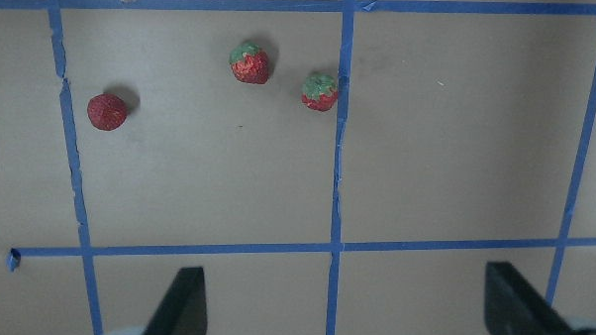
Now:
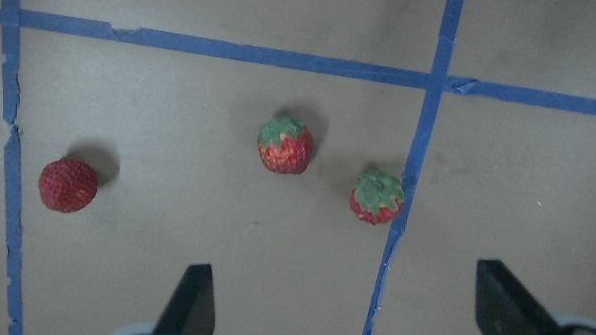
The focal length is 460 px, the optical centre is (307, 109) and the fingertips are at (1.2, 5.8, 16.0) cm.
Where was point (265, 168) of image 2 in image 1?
[238, 81]
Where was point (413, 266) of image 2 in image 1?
[359, 144]
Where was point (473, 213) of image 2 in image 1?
[395, 98]
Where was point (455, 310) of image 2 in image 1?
[398, 174]
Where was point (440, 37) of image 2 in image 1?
out of view
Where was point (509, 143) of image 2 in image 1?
[409, 42]
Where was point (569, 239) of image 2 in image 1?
[470, 108]
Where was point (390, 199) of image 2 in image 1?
[326, 88]
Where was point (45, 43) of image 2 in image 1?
[77, 17]
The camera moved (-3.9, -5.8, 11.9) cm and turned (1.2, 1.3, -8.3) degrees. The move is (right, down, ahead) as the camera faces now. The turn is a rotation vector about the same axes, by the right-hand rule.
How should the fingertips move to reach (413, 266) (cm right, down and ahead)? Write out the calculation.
Match in image 1: (359, 144)
Lens distortion: small
Corrected for the turn = (359, 144) rotated by (-1.2, -1.3, 8.3) degrees = (342, 160)
Parallax in y = 160 − 266 = -106 px
Pixels from centre = 160 − 109 = 51 px
Depth = (focal length × move down − pixels from centre × move ahead) ÷ parallax = (460 × (-5.8) − 51 × 11.9) ÷ (-106) = (-2668 − 606.9) ÷ (-106) = -3274.9 ÷ (-106) = 30.9 cm
Right of the camera = (x − centre x) × depth ÷ focal length = (413 − 307) × 30.9 ÷ 460 = 7.1 cm
Down from the camera = (y − centre y) × depth ÷ focal length = (266 − 109) × 30.9 ÷ 460 = 10.5 cm
From the fingertips = (right, down, depth) − fingertips = (7.1, 10.5, 30.9) − (1.2, 5.8, 16.0) = (5.9, 4.7, 14.9) cm
Between the fingers? no
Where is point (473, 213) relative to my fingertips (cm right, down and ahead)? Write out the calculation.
Match in image 1: (395, 98)
Lens distortion: small
Corrected for the turn = (395, 98) rotated by (-1.2, -1.3, 8.3) degrees = (384, 120)
Parallax in y = 120 − 213 = -93 px
Pixels from centre = 120 − 109 = 11 px
Depth = (focal length × move down − pixels from centre × move ahead) ÷ parallax = (460 × (-5.8) − 11 × 11.9) ÷ (-93) = (-2668 − 130.9) ÷ (-93) = -2798.9 ÷ (-93) = 30.1 cm
Right of the camera = (x − centre x) × depth ÷ focal length = (473 − 307) × 30.1 ÷ 460 = 10.9 cm
Down from the camera = (y − centre y) × depth ÷ focal length = (213 − 109) × 30.1 ÷ 460 = 6.8 cm
From the fingertips = (right, down, depth) − fingertips = (10.9, 6.8, 30.1) − (1.2, 5.8, 16.0) = (9.7, 1.0, 14.1) cm
Between the fingers? no
